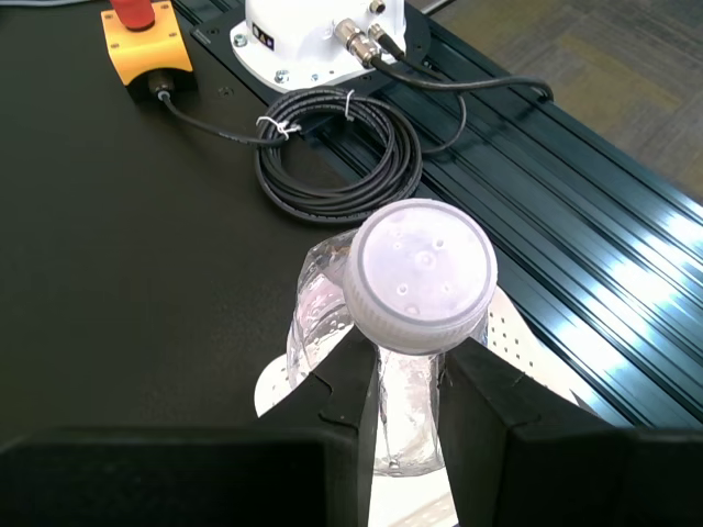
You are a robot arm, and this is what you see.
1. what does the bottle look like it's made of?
it looks like clear, thin plastic.
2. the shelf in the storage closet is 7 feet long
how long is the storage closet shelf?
7 feet
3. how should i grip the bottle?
gently, so it doesn't get crushed
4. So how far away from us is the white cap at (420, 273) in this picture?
7.9 cm
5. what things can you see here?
there's a clear bottle with a lid, a coiled black cable, a yellow box with a red button, a white round base with cables plugged in, a white piece with small holes, and black gripper fingers.
